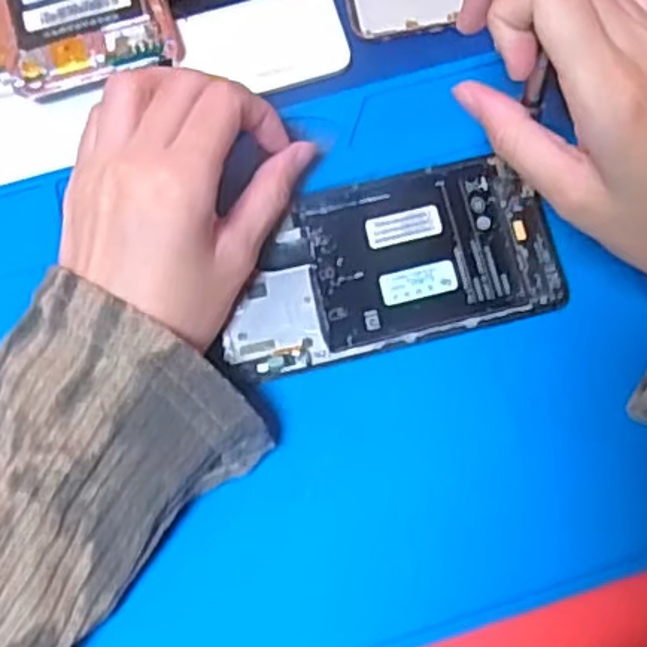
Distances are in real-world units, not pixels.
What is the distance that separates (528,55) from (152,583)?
0.230 metres

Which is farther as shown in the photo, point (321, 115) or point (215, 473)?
point (321, 115)

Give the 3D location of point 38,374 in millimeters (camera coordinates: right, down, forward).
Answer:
(-97, 18, 310)

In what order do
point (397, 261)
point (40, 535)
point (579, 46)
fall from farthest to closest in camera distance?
1. point (397, 261)
2. point (40, 535)
3. point (579, 46)

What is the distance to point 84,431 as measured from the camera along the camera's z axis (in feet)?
1.004

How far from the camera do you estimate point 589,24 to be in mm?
235

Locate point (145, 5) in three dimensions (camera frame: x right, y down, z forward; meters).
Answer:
(-0.077, -0.141, 0.384)

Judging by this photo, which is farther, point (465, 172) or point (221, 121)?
point (465, 172)

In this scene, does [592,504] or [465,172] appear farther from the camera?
[465,172]

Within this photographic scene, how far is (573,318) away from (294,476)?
0.128 meters

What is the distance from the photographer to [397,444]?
33.1cm

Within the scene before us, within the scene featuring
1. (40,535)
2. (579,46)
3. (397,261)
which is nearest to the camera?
(579,46)

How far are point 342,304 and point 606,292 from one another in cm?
10.8

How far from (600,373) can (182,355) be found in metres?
0.160

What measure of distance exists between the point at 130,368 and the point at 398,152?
143mm

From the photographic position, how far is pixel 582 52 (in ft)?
0.771

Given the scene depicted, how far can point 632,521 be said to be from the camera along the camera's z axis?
31.1 cm

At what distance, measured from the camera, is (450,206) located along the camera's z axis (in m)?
0.351

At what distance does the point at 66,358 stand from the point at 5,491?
48 millimetres

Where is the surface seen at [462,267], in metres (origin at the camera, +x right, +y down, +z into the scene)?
(0.058, -0.023, 0.344)

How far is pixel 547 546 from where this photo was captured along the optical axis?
0.315 meters

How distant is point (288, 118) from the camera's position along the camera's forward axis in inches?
14.69

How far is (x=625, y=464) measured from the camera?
0.315 m
